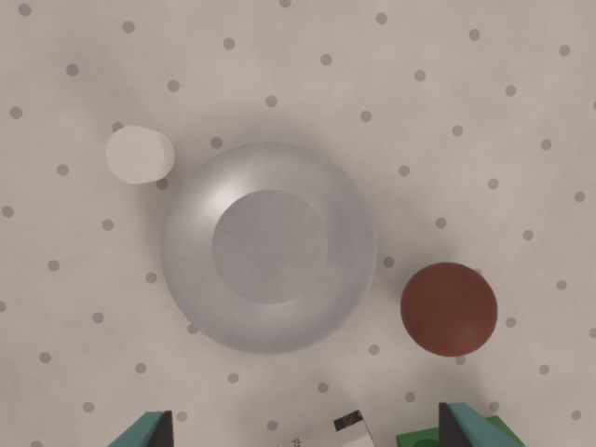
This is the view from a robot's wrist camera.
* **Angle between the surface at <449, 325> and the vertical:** 70 deg
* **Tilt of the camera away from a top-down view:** 8 deg
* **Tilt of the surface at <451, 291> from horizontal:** 38 deg
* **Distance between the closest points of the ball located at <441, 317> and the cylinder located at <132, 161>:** 174mm
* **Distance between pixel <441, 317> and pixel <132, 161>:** 208mm
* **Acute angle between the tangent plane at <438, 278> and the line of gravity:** 28 deg
